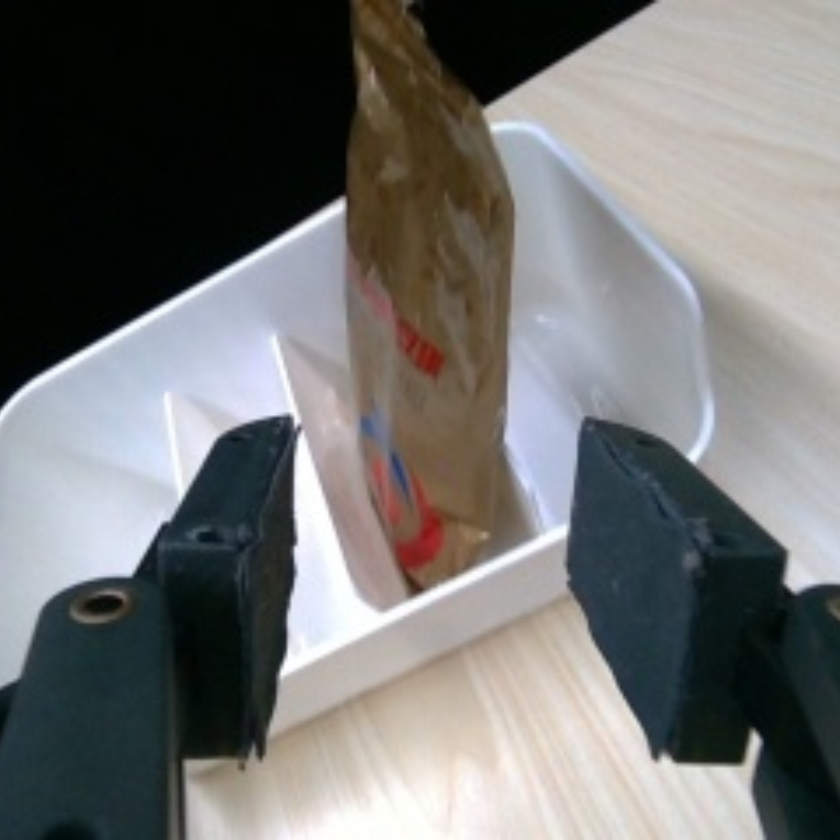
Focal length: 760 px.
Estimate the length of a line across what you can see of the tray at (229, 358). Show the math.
Actual size ~ 15.8 cm
Opposite edges: (224, 275), (418, 663)
Apparent size = sqrt((418 - 224)**2 + (663 - 275)**2) = 434 px
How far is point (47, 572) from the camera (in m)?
0.277
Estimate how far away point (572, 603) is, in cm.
25.2
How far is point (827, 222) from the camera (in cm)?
30.3
